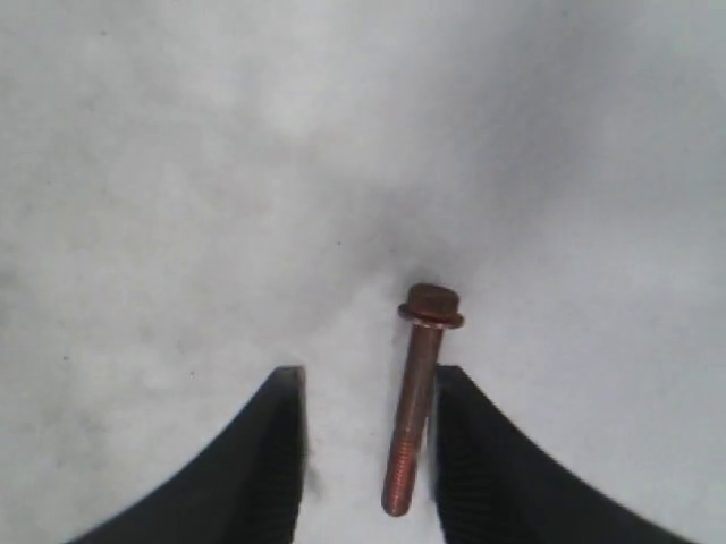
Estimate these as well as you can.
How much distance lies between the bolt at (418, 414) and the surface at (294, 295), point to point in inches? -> 2.1
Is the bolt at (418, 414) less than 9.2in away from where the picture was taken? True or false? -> true
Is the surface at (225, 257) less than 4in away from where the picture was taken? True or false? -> false
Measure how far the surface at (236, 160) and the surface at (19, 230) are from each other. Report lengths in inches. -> 2.5
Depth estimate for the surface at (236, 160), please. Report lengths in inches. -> 6.5
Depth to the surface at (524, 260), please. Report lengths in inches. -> 7.0
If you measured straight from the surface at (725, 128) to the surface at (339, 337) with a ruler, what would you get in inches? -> 5.5
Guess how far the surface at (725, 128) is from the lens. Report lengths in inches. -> 7.1
